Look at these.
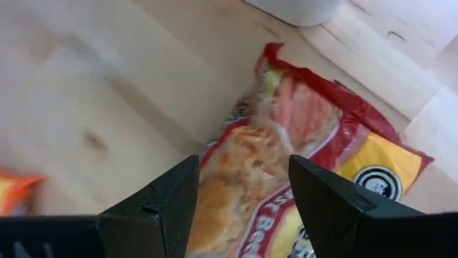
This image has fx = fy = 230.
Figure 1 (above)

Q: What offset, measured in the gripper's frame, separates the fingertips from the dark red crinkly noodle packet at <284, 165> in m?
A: right 0.016, up 0.001, back 0.000
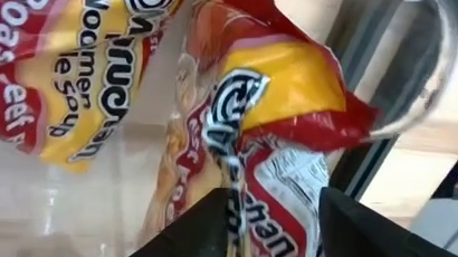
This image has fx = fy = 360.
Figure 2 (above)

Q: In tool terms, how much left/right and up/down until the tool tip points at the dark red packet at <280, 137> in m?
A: left 0.002, up 0.022
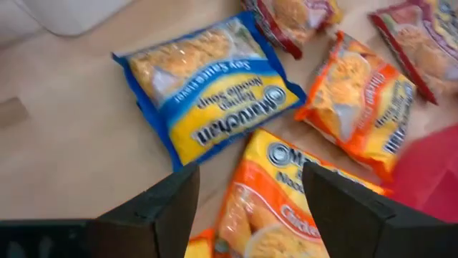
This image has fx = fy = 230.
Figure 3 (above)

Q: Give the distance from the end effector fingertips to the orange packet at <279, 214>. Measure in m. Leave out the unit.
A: 0.091
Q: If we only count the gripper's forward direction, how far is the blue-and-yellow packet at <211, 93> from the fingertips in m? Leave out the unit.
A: 0.098
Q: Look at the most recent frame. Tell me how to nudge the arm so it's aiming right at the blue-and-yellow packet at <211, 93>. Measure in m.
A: left 0.027, up 0.018
